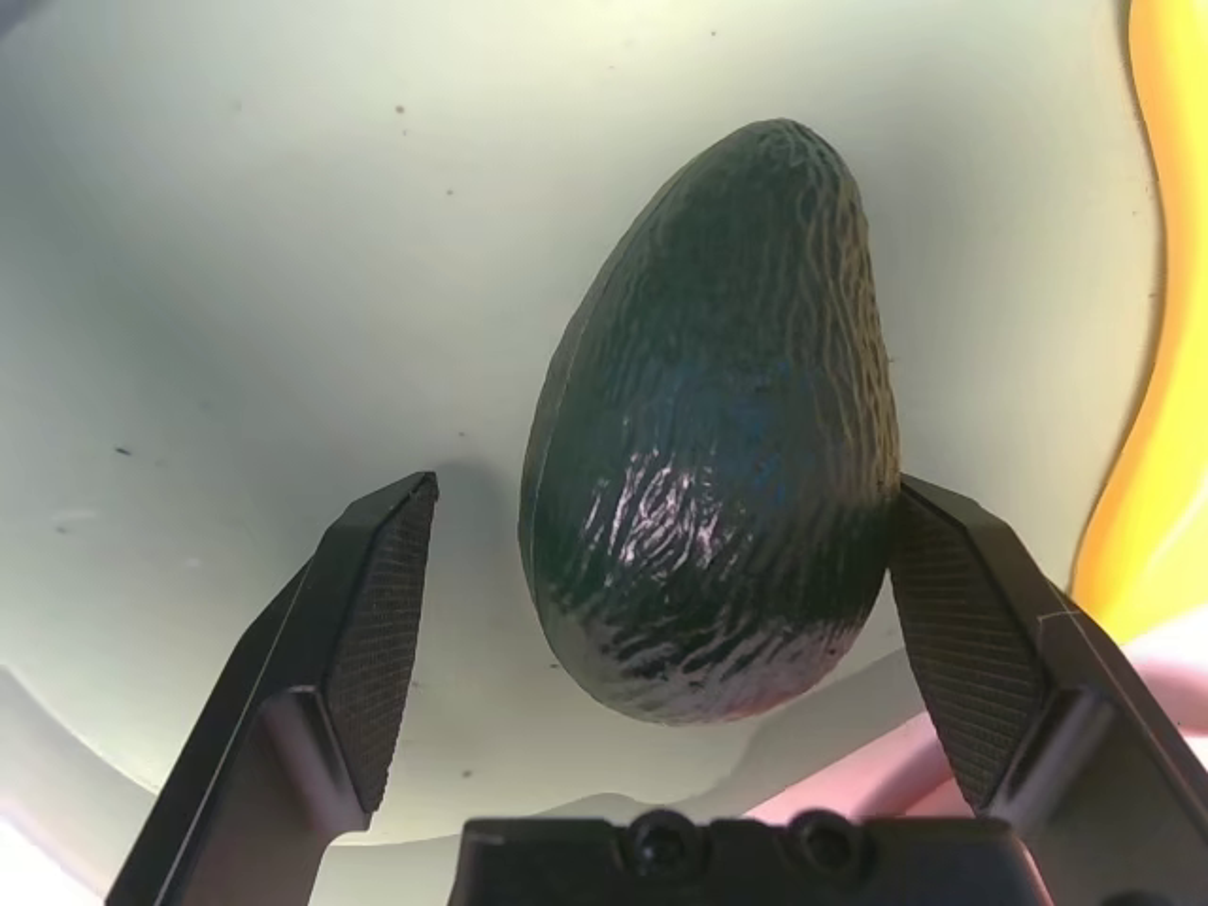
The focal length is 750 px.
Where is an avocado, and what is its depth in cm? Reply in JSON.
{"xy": [710, 480], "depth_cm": 9.1}
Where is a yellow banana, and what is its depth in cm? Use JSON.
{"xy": [1142, 557], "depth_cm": 16.9}
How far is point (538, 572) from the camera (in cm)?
10.5
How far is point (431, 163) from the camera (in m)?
0.123
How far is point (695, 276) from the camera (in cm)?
9.6
